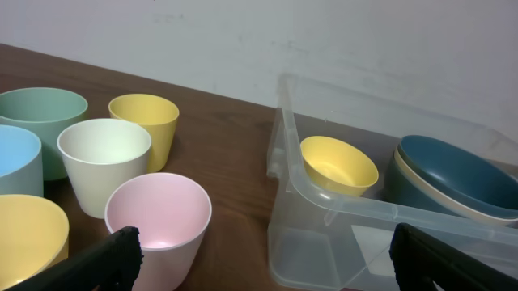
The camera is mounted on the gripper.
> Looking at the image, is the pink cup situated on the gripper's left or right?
Left
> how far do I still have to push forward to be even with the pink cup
0.119 m
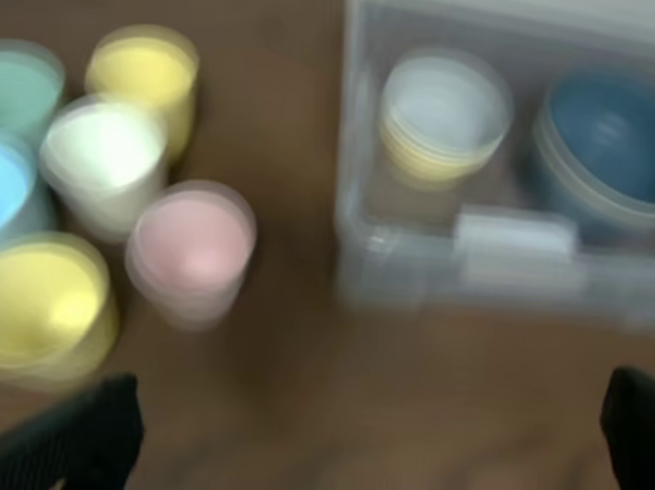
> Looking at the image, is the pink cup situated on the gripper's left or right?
Left
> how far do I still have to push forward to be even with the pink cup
0.259 m
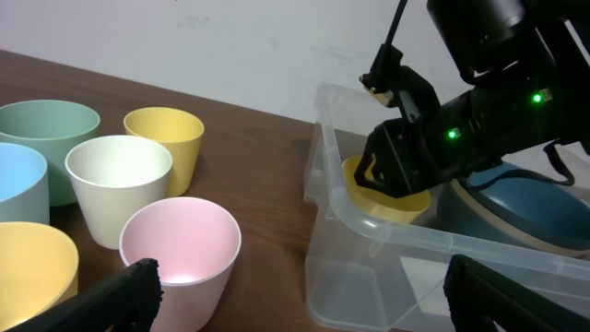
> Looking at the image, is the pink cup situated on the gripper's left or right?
Left
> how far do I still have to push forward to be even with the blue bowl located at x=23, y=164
0.137 m
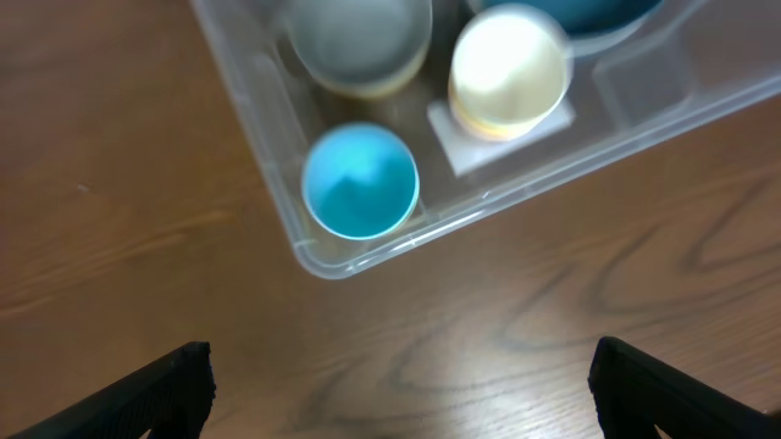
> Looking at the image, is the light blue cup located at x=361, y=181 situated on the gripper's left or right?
Left
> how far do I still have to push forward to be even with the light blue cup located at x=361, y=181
0.223 m
